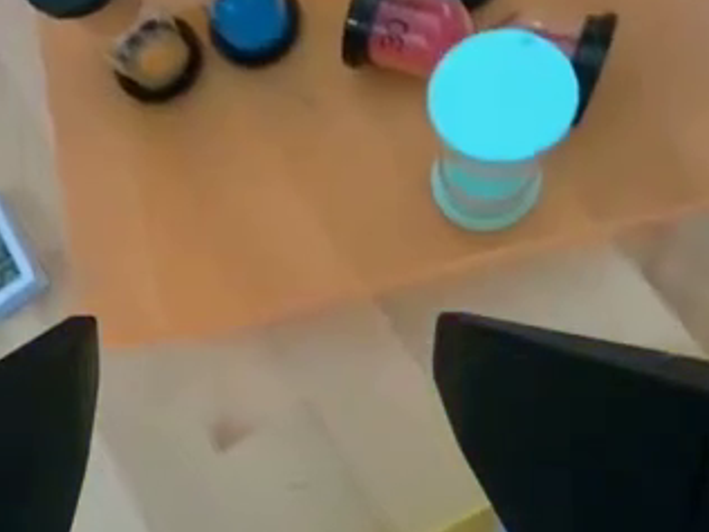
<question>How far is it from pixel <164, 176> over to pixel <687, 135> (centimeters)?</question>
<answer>22.8 cm</answer>
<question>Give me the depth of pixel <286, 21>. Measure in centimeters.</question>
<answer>34.4 cm</answer>
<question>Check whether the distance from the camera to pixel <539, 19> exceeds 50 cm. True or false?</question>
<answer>False</answer>
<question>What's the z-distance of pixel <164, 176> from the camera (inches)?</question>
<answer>13.8 in</answer>
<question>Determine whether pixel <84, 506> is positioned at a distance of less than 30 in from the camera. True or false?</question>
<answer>True</answer>
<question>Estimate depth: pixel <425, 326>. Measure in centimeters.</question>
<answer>32.5 cm</answer>
